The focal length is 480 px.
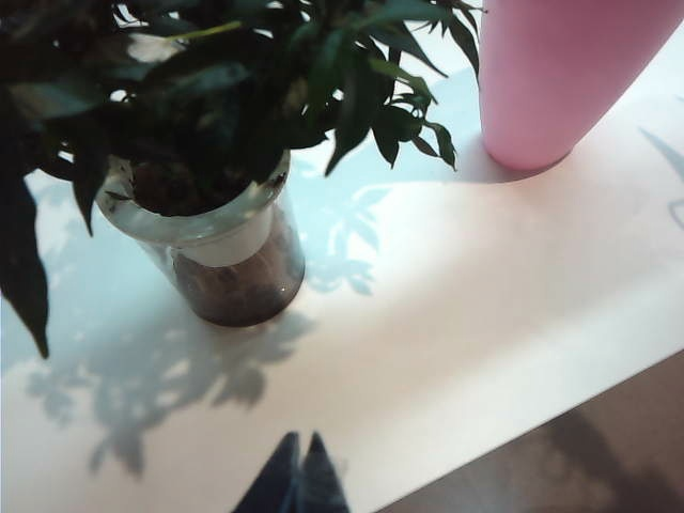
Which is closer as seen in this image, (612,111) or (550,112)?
(550,112)

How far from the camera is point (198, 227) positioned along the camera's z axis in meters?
0.25

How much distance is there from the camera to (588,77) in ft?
1.02

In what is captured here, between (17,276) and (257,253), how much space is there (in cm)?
20.7

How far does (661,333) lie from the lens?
0.36 metres

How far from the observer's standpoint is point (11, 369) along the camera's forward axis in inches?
14.26

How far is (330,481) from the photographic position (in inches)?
3.18

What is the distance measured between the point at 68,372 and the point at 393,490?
9.79 inches

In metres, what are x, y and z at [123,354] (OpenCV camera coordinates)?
(-0.171, 0.072, 0.366)

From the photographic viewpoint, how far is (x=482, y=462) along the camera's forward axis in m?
0.32

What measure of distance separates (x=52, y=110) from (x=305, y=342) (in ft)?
0.96

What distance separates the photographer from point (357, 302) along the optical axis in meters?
0.38

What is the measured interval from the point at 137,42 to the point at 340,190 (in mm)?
326

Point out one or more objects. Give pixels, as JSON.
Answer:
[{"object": "potted plant", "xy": [214, 161]}]

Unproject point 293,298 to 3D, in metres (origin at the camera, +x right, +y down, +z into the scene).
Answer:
(-0.045, 0.032, 0.380)

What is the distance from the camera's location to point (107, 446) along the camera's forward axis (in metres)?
0.33

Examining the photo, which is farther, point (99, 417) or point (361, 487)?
point (99, 417)

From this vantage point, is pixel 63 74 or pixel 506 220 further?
pixel 506 220
